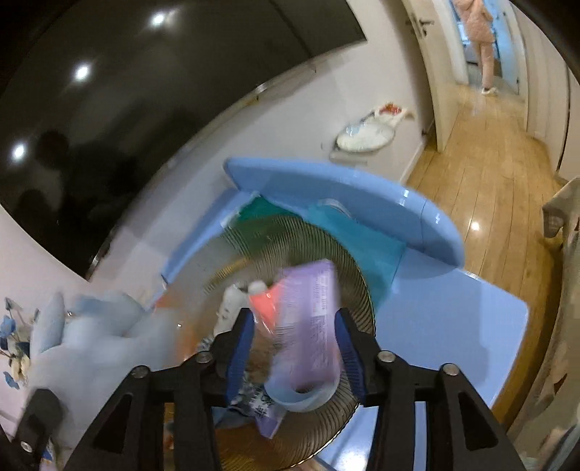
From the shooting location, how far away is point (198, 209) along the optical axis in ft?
1.543

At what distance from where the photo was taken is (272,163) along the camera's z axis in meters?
0.314

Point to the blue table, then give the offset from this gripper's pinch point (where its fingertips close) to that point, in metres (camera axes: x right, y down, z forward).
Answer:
(453,326), offset (0.161, 0.035, 0.043)

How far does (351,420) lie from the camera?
0.167 metres

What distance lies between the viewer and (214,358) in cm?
8.4

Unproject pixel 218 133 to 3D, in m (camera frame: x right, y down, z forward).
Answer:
(-0.163, -0.271, 0.424)

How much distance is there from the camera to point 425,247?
21.8 cm

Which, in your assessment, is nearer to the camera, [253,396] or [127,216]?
[253,396]

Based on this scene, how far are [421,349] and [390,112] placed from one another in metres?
0.898

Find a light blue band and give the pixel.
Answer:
(301, 395)

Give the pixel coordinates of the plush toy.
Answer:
(94, 337)

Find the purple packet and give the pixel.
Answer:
(312, 319)

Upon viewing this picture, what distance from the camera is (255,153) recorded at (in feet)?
1.675

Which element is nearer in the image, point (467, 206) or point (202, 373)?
point (202, 373)

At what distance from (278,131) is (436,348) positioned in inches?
22.78

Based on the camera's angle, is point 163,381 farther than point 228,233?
No

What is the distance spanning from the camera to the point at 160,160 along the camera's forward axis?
0.285 m

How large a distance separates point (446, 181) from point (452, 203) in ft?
0.656

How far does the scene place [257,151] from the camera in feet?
1.685

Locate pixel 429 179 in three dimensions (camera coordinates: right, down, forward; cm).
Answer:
(89.5, -49.4, 119.1)

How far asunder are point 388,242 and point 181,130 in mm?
346
